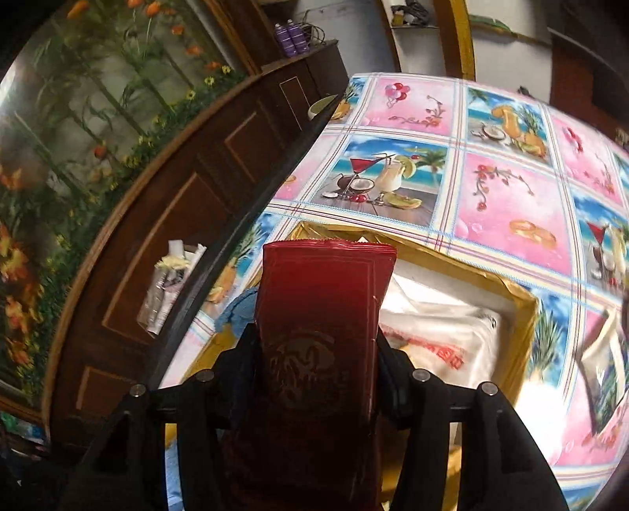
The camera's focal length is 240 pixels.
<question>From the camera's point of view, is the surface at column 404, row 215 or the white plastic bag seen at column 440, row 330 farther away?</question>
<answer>the surface at column 404, row 215</answer>
